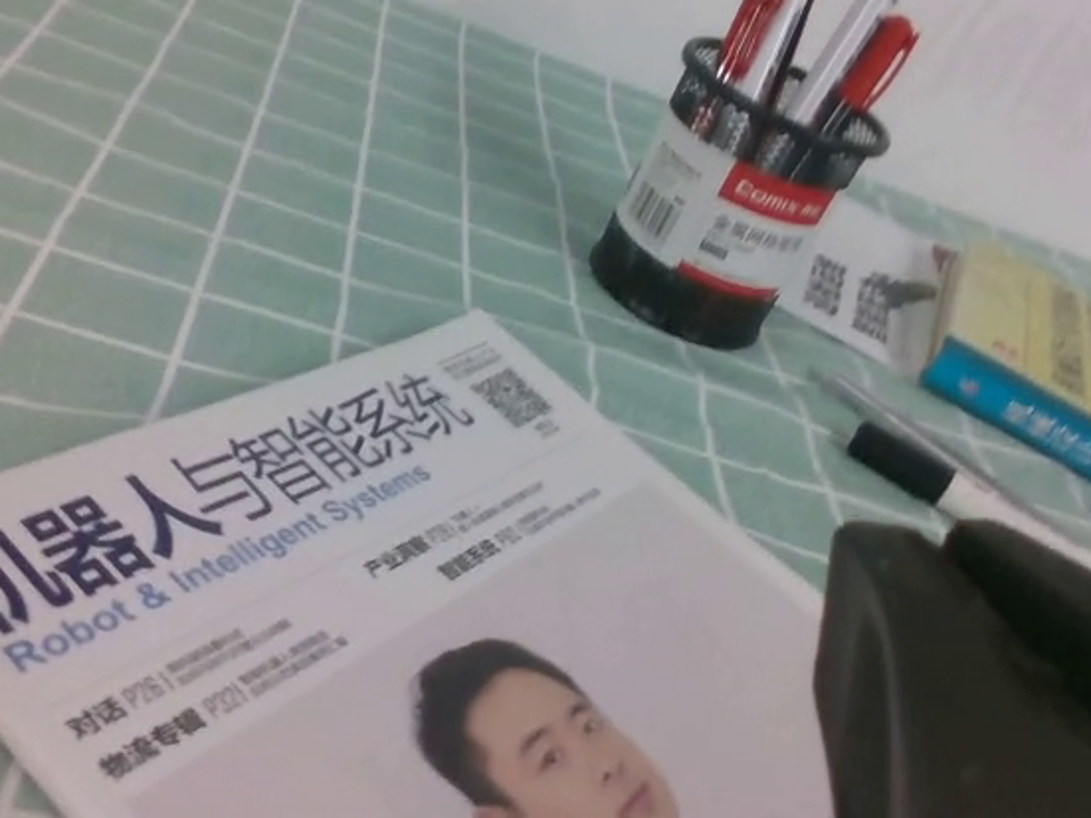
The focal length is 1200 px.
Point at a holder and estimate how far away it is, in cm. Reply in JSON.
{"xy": [731, 189], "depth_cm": 47.0}
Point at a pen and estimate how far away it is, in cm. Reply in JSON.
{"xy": [886, 452], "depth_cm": 46.9}
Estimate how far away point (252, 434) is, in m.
0.33
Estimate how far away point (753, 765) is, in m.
0.30
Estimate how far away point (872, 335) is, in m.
0.58
